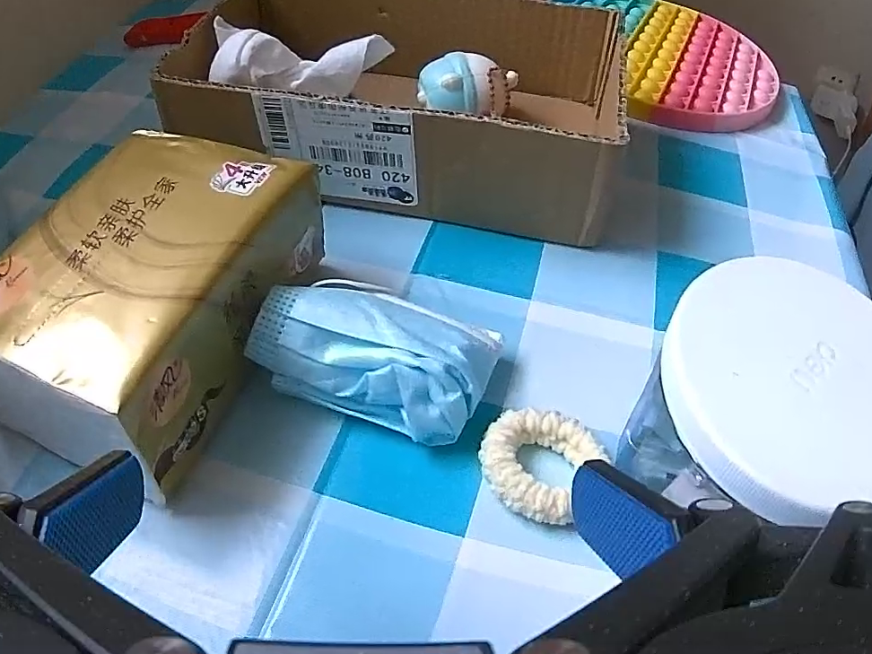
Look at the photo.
[request] Does a band rising from the image's bottom edge touch the rainbow pop-it before it touches the cream scrunchie?
(A) no
(B) yes
[reply] A
[request] If you widened the canvas to add room next to the cream scrunchie on the side away from the folded blue mask, which edge would you extend, right or left?
(A) right
(B) left
[reply] A
[request] In image coordinates where y increases downward, which object has the smaller y value: the rainbow pop-it or the white-lidded jar?
(A) the white-lidded jar
(B) the rainbow pop-it
[reply] B
[request] A speaker who always confuses left and right asks for 'the right one' of the white-lidded jar and the cream scrunchie in this picture. Which do they actually want, the cream scrunchie or the white-lidded jar?
(A) the white-lidded jar
(B) the cream scrunchie
[reply] B
[request] If the photo is flipped horizontally, on which side of the rainbow pop-it would the tissue pack appear: left or right?
(A) right
(B) left
[reply] A
[request] Turning the picture a quarter turn clockwise, is the folded blue mask then above or below the rainbow pop-it?
(A) below
(B) above
[reply] B
